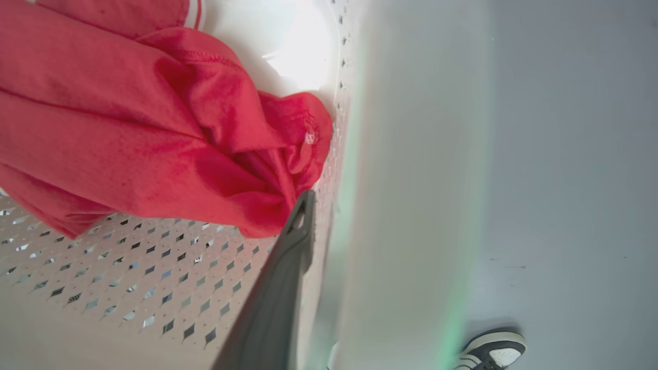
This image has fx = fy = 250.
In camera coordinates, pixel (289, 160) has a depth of 17.1 cm.
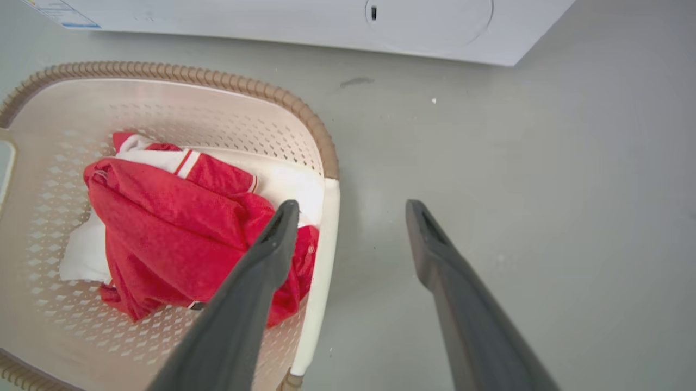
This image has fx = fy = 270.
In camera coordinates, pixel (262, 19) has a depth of 32.0 cm.
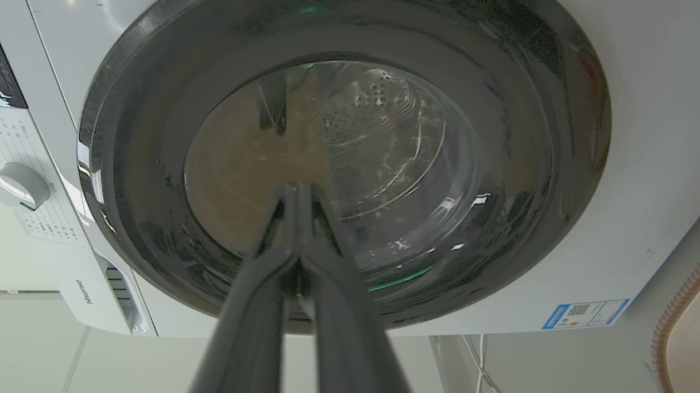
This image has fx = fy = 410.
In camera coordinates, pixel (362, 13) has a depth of 29.7 cm.
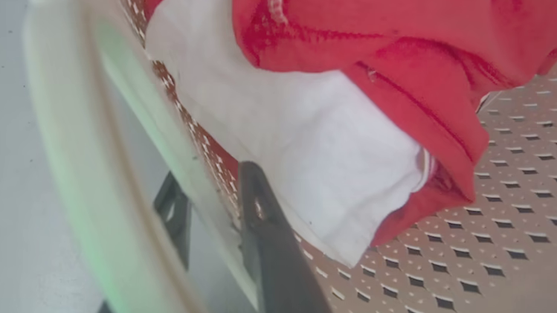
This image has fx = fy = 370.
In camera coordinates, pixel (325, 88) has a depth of 16.3 cm.
